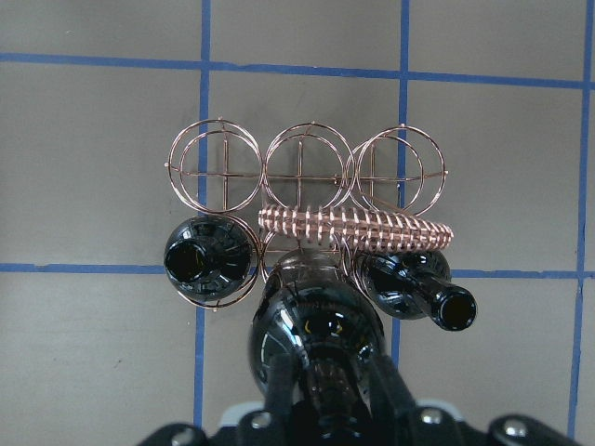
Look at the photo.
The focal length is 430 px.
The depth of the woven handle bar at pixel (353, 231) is 19.4 centimetres.
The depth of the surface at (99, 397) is 50.2 centimetres.
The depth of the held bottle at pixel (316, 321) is 19.5 centimetres.
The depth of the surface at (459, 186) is 52.3 centimetres.
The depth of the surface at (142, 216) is 49.7 centimetres.
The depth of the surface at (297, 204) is 50.6 centimetres.
